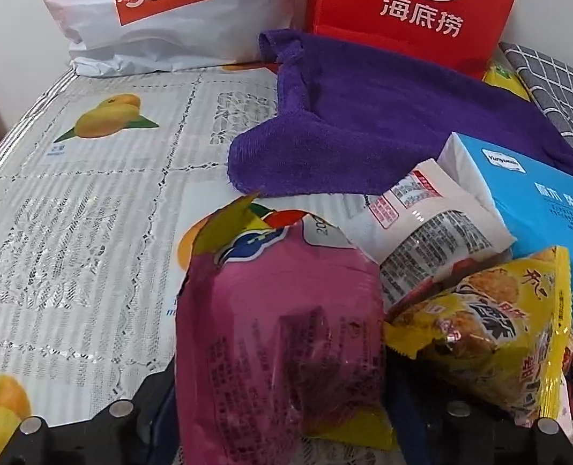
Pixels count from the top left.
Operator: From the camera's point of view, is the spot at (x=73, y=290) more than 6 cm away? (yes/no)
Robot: Yes.
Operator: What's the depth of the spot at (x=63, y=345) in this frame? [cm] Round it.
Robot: It's about 11 cm away.
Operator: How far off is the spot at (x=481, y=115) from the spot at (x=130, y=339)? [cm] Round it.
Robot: It comes to 39 cm.
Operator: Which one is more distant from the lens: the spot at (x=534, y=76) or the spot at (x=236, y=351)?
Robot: The spot at (x=534, y=76) is the farther one.
